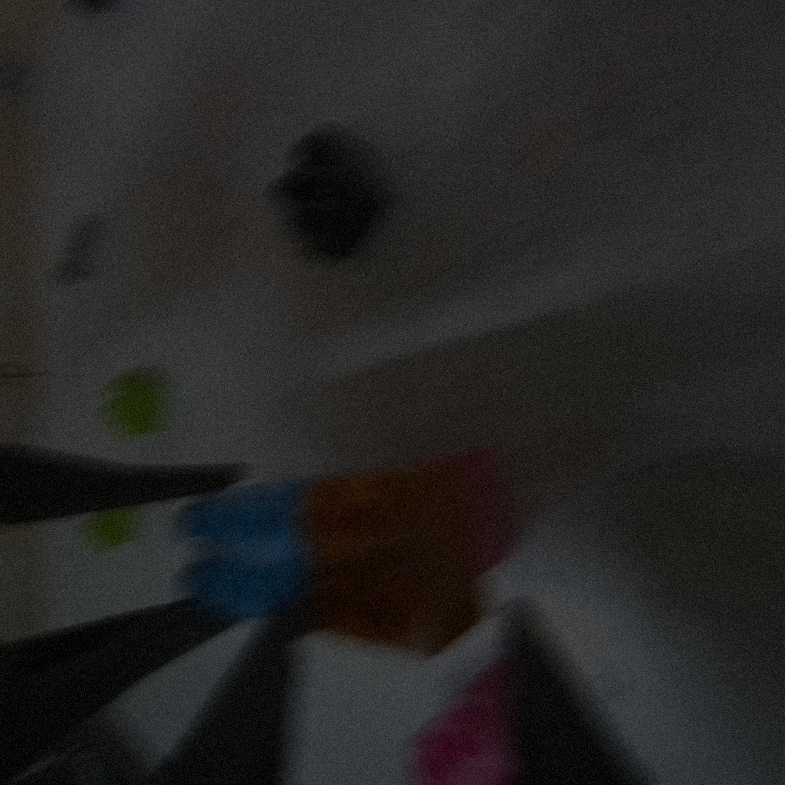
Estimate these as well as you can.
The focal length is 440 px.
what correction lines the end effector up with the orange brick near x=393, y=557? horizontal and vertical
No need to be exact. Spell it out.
Left: three millimetres, up: fifteen millimetres
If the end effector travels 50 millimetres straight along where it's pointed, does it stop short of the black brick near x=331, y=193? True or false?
True
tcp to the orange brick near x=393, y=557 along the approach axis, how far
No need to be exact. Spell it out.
Five millimetres
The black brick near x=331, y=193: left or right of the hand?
Left
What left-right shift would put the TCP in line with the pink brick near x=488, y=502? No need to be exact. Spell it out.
Right: twenty-four millimetres
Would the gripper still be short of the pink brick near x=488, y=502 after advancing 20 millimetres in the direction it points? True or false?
True
